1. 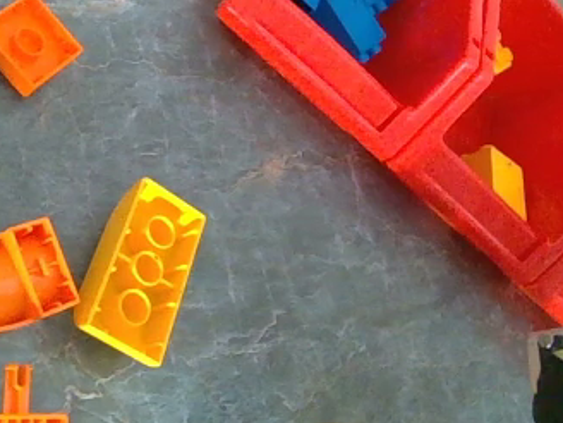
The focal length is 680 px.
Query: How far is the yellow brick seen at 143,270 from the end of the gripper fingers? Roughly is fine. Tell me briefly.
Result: The yellow brick seen at 143,270 lies roughly 6 inches from the fingertips.
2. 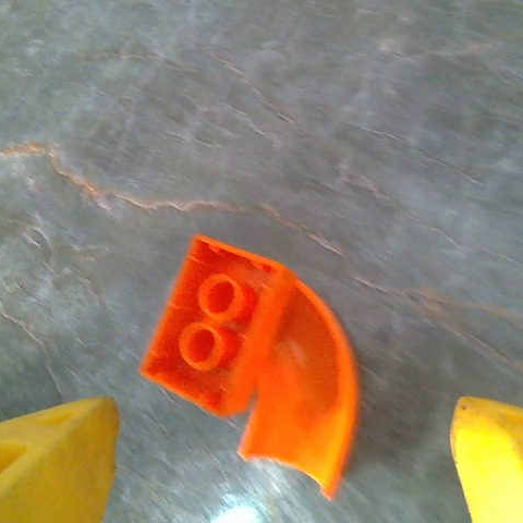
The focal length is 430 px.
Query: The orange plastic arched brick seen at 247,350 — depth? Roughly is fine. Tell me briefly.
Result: Measured from the camera, the orange plastic arched brick seen at 247,350 is 5 inches away.
